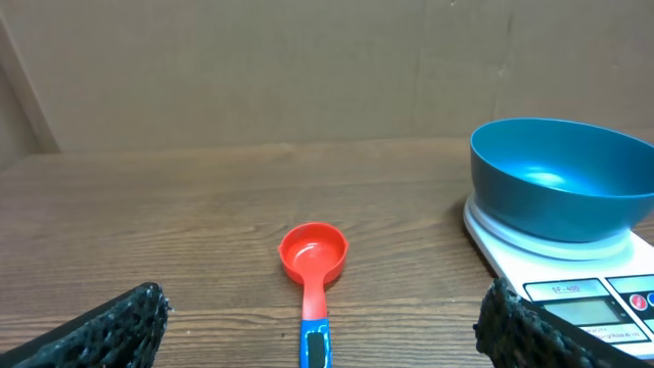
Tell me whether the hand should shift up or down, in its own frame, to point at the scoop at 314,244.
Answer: Down
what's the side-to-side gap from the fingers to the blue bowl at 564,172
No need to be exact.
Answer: Right 27 cm
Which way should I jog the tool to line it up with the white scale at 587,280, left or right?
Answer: Right
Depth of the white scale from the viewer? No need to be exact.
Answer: 28 cm
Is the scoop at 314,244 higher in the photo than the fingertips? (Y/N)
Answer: Y
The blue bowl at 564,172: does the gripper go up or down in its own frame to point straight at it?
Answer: Down
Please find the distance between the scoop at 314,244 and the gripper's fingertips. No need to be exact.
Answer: 25 cm
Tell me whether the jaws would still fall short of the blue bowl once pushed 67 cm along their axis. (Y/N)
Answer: N
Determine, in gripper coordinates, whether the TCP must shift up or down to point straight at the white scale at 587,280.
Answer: Down
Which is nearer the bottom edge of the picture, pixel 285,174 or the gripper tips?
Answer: The gripper tips
